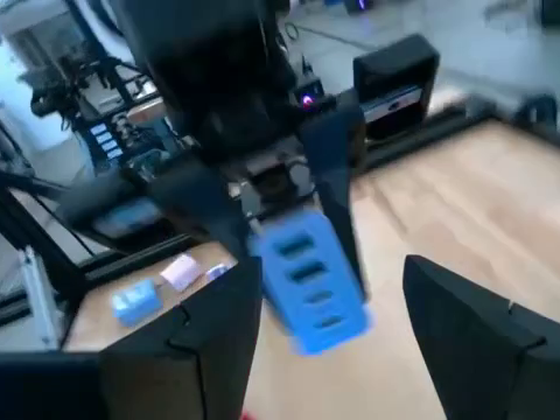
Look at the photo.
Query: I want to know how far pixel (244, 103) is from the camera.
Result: 17.4 centimetres
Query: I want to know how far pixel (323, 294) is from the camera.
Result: 13.4 centimetres
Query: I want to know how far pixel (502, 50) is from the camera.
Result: 296.6 centimetres
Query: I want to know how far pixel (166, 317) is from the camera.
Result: 7.0 centimetres
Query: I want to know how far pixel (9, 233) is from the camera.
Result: 55.5 centimetres
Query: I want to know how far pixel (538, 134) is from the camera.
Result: 50.4 centimetres
